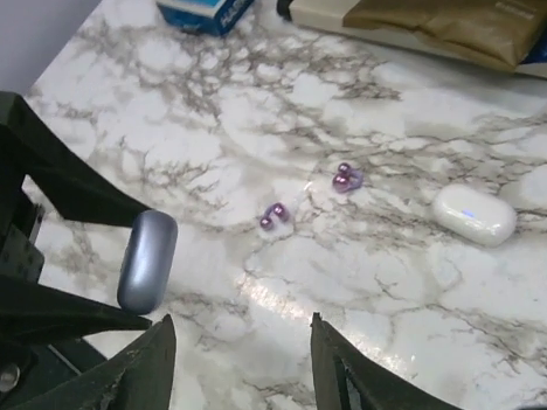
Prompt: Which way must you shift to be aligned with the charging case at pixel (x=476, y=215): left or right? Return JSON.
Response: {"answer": "right"}

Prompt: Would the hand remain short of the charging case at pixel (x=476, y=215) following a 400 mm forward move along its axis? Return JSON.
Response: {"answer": false}

